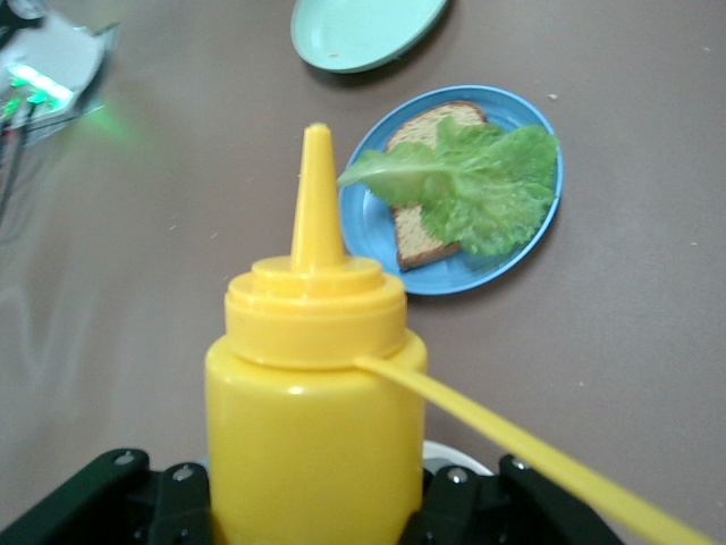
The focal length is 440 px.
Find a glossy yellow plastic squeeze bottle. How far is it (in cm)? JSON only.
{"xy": [315, 437], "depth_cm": 8.1}
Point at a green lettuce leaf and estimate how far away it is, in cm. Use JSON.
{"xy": [482, 190], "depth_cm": 34.3}
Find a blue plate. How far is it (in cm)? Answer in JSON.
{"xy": [366, 220], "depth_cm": 41.3}
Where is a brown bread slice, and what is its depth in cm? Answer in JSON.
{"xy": [416, 246], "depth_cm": 37.3}
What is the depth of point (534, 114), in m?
0.351
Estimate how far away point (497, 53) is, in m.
0.415
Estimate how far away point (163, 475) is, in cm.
11.0
